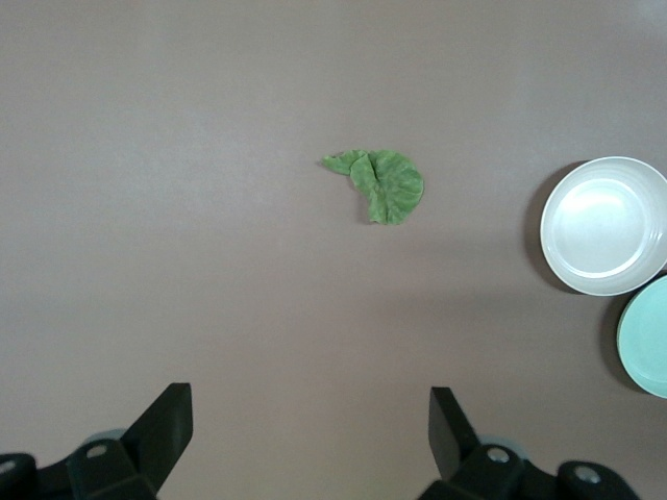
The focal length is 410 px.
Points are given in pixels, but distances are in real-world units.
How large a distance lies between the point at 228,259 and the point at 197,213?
0.082 metres

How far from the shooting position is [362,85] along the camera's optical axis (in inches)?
22.37

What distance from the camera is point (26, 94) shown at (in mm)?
570

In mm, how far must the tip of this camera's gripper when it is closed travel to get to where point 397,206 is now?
451

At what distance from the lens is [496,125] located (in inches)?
22.60

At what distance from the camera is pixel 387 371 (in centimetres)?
61.9

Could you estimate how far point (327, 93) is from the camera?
569 millimetres

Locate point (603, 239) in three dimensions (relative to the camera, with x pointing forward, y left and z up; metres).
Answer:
(0.585, -0.390, 0.023)

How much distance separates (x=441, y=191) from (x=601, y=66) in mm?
282

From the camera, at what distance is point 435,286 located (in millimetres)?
603

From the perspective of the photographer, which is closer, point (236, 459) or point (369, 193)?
point (369, 193)

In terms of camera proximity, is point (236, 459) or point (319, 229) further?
point (236, 459)

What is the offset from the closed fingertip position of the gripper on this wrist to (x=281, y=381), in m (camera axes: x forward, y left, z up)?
(0.457, 0.074, -0.134)

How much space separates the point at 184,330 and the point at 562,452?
0.623 m

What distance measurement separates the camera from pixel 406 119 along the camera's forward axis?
0.574 metres

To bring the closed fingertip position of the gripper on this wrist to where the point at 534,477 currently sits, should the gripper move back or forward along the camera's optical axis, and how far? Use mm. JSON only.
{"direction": "back", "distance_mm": 61}

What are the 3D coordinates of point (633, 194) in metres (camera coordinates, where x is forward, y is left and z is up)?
(0.573, -0.424, 0.086)

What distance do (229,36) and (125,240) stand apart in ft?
1.078

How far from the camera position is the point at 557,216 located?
576 millimetres

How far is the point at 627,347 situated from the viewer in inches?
23.81

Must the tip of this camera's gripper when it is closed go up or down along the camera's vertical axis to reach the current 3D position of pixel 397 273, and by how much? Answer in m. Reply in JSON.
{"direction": "up", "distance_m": 0.034}

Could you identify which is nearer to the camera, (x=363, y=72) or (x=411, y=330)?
(x=363, y=72)

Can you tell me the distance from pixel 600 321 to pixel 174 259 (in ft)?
2.132

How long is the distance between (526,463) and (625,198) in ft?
2.001

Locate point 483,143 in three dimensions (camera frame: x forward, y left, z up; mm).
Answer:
(577, -210, 160)
